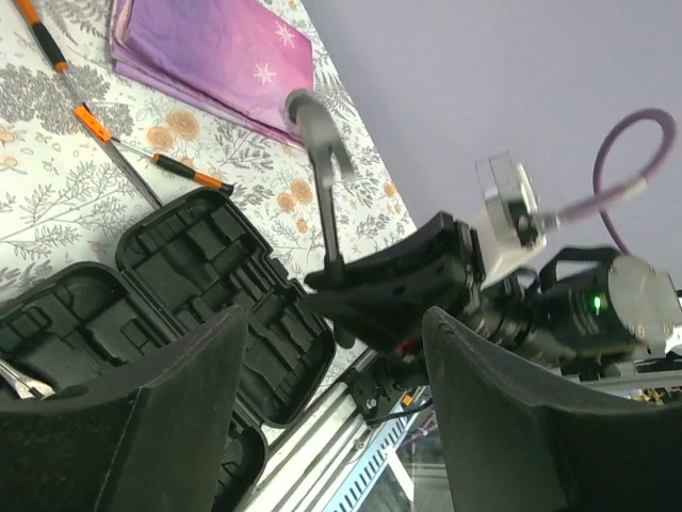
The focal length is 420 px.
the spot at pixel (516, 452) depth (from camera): 7.1 cm
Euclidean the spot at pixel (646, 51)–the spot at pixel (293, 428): 67.7 cm
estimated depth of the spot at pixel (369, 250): 67.3 cm
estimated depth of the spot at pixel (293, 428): 47.1 cm
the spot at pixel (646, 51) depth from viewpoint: 56.2 cm
